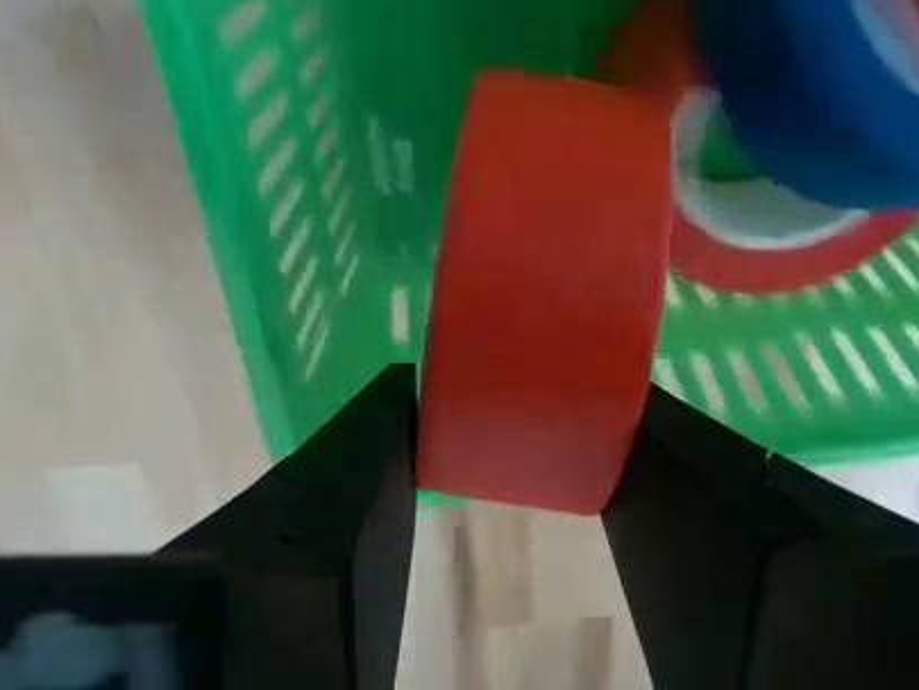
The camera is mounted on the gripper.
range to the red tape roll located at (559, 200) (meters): 0.082
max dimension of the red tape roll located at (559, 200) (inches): 2.1
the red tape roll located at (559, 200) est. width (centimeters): 2.5
